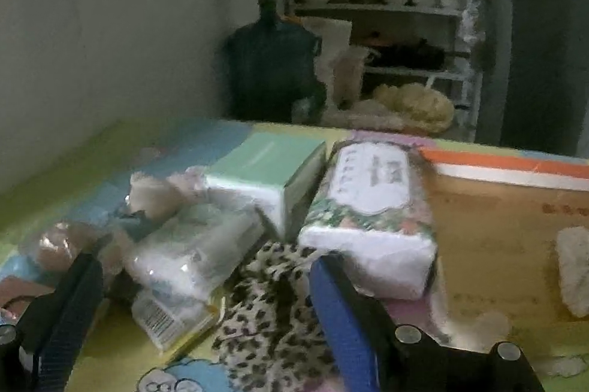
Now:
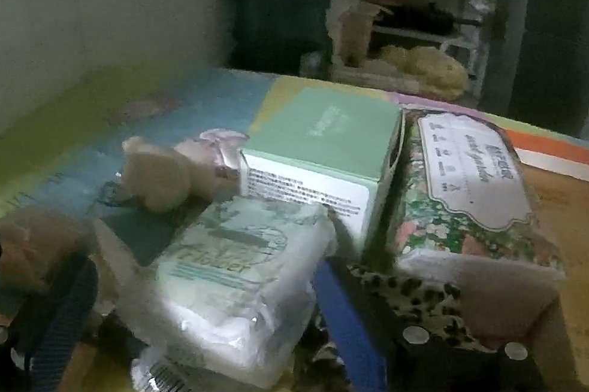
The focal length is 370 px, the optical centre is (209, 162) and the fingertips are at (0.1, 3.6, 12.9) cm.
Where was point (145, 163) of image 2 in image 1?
[146, 188]
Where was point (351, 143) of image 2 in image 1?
[274, 167]
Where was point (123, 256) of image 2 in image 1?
[127, 240]
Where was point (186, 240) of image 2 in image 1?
[165, 227]
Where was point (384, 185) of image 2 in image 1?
[293, 191]
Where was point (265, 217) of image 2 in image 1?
[211, 211]
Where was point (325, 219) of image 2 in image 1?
[252, 212]
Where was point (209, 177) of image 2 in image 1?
[190, 197]
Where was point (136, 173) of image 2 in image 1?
[139, 195]
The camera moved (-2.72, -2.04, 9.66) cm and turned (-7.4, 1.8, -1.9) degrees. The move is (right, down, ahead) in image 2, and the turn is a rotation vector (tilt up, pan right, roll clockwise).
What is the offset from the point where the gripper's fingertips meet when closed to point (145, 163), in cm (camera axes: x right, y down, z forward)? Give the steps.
In image 1: (146, 188)
Lens distortion: small
Without the rotation = (146, 188) rotated by (7.4, -1.8, 1.9) degrees = (134, 138)
Shift in y = 138 − 163 = -25 px
Pixels from centre = 138 − 162 = -24 px
Depth = (focal length × move down − pixels from centre × move ahead) / shift = (370 × (-2.04) − (-24) × 9.66) / (-25) = (-754.8 − (-231.84)) / (-25) = -522.96 / (-25) = 20.9 cm
Right of the camera = (x − centre x) × depth / focal length = (145 − 209) × 20.9 / 370 = -3.6 cm
Down from the camera = (y − centre y) × depth / focal length = (163 − 162) × 20.9 / 370 = 0.1 cm
From the fingertips = (right, down, depth) − fingertips = (-3.6, 0.1, 20.9) − (0.1, 3.6, 12.9) = (-3.7, -3.5, 8.0) cm
Between the fingers? no
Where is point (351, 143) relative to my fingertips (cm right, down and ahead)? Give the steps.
In image 1: (274, 167)
Lens distortion: too large to triangulate
Estimated depth ≈ 16.1 cm
Right of the camera ≈ 6.5 cm
Down from the camera ≈ -0.8 cm
From the fingertips = (right, down, depth) − fingertips = (6.5, -0.8, 16.1) − (0.1, 3.6, 12.9) = (6.4, -4.4, 3.2) cm
Between the fingers? no
